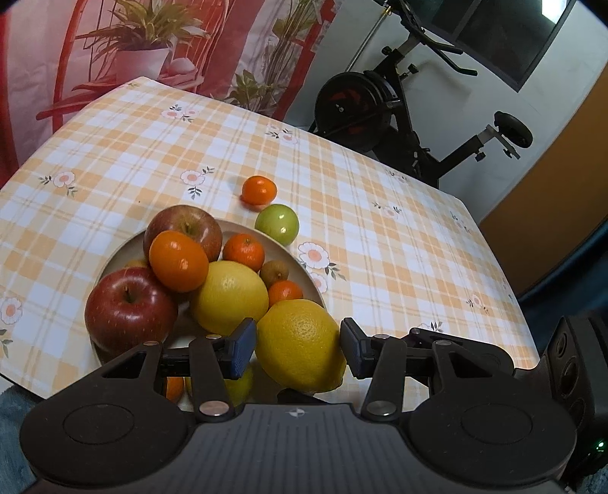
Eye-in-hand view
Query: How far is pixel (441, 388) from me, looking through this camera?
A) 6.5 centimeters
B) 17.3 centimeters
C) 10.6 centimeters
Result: A
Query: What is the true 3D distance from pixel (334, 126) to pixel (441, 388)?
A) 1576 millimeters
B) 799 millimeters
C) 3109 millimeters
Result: A
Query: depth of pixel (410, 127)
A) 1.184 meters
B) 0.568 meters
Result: A
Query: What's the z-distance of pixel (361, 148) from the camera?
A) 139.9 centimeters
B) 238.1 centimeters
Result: A
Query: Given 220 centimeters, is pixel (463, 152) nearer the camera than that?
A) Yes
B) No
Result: A
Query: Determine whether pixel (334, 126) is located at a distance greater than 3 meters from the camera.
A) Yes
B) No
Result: B
